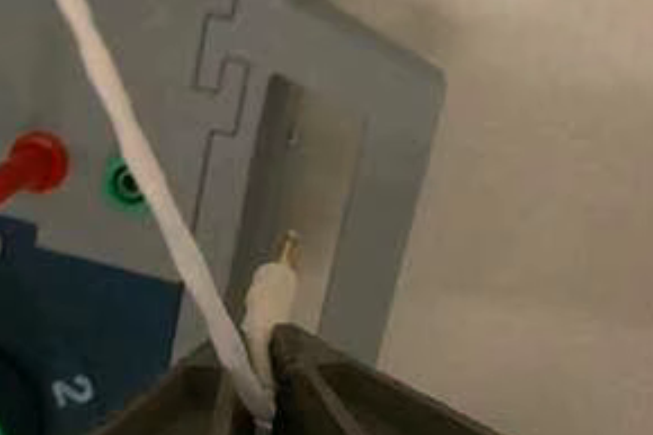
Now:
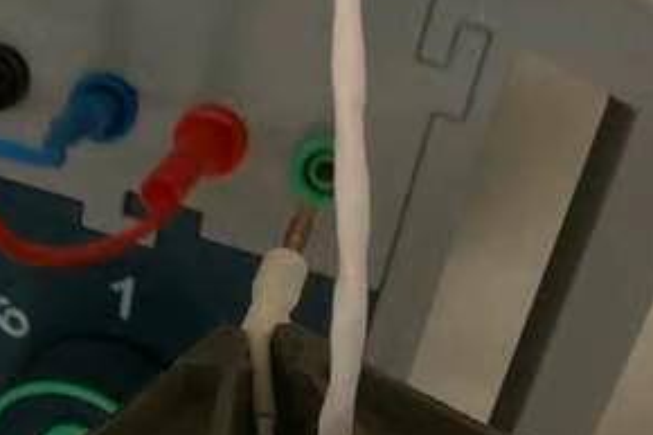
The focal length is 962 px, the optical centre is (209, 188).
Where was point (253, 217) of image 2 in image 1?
[77, 226]
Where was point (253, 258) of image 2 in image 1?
[79, 262]
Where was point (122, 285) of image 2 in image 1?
out of view
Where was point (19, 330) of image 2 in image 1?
out of view
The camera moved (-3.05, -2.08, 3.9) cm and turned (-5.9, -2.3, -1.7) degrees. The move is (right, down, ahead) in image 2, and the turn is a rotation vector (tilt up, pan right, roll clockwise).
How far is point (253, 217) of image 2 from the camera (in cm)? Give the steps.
Same point in image 1: (77, 226)
Lens distortion: small
Corrected for the turn = (77, 226) rotated by (5.9, 2.3, 1.7) degrees = (116, 124)
Disparity in x = 116 - 253 = -137 px
Pixels from centre = 116 - 209 = -93 px
Depth = (focal length × move right - pixels from centre × move ahead) / disparity = (962 × (-3.05) - (-93) × 3.9) / (-137) = (-2934.1 - (-362.7)) / (-137) = -2571.4 / (-137) = 18.8 cm
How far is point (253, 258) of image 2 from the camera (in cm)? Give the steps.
Same point in image 1: (79, 262)
Lens distortion: small
Corrected for the turn = (79, 262) rotated by (5.9, 2.3, 1.7) degrees = (118, 159)
Disparity in x = 118 - 253 = -135 px
Pixels from centre = 118 - 209 = -91 px
Depth = (focal length × move right - pixels from centre × move ahead) / disparity = (962 × (-3.05) - (-91) × 3.9) / (-135) = (-2934.1 - (-354.9)) / (-135) = -2579.2 / (-135) = 19.1 cm
